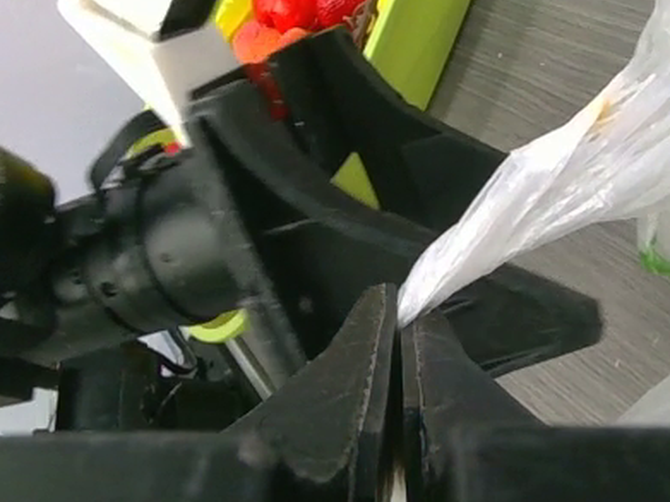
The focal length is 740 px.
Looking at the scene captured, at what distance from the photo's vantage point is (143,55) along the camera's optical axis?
0.708 ft

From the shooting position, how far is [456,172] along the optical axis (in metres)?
0.285

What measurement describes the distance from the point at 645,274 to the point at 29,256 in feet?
0.880

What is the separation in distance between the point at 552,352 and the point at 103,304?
14.8cm

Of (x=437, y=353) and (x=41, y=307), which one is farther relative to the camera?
(x=41, y=307)

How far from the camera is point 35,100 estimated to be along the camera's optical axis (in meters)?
0.715

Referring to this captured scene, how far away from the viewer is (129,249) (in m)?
0.248

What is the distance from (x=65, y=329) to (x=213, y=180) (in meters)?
0.108

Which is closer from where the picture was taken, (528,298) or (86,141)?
(528,298)

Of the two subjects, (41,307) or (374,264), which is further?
(41,307)

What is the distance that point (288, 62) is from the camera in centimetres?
26.4

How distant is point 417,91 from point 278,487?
45.1cm

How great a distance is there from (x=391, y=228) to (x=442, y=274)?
66 mm

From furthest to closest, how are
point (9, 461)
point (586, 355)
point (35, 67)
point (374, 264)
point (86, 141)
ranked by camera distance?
point (86, 141) → point (35, 67) → point (586, 355) → point (374, 264) → point (9, 461)

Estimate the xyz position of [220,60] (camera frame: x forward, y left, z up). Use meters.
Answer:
(0.236, 0.036, 0.060)

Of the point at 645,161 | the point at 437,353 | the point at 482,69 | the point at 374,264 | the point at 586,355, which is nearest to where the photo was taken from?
the point at 437,353

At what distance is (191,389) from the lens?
561mm

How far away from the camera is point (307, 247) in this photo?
0.197 meters

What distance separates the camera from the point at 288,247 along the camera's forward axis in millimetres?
198

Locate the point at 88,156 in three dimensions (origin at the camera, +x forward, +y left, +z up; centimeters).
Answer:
(76.6, 24.4, 9.5)

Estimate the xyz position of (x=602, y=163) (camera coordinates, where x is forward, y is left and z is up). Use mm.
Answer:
(128, -48, 16)

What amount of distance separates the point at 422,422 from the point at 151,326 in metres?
0.195

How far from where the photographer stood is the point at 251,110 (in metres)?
0.188
